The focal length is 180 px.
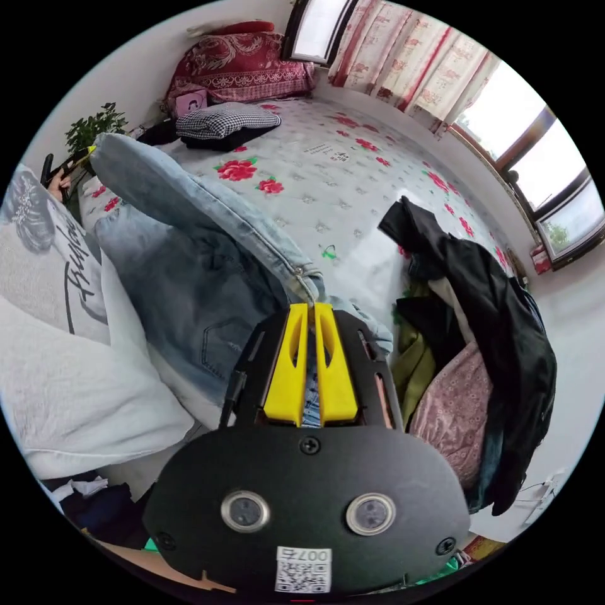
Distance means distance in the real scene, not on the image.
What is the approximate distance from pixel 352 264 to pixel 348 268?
0.59 inches

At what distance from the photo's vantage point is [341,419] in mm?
57

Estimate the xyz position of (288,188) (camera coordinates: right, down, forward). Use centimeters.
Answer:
(-4.0, -31.8, 40.1)

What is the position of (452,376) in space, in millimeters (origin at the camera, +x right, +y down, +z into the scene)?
(270, 122, 237)

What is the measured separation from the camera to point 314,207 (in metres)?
0.395

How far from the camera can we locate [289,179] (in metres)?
0.412

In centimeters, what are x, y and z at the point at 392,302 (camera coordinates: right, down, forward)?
(20.0, -1.6, 36.6)

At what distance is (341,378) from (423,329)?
317 millimetres

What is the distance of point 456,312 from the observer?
0.283 m

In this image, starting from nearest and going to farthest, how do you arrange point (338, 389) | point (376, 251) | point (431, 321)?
point (338, 389) < point (431, 321) < point (376, 251)

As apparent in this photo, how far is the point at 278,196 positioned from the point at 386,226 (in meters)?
0.294

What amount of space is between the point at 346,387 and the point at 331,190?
1.689 feet

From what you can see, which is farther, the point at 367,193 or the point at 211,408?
the point at 367,193

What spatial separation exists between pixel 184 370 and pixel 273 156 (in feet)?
2.060

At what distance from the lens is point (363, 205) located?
434 mm

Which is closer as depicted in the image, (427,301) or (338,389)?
(338,389)

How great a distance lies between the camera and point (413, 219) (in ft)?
1.347

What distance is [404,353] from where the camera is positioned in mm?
306

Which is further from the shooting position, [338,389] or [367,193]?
[367,193]

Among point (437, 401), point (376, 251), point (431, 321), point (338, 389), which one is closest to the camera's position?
point (338, 389)

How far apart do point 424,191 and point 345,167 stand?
383 millimetres

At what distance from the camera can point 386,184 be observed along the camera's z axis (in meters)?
0.495

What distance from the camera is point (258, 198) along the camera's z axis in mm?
374
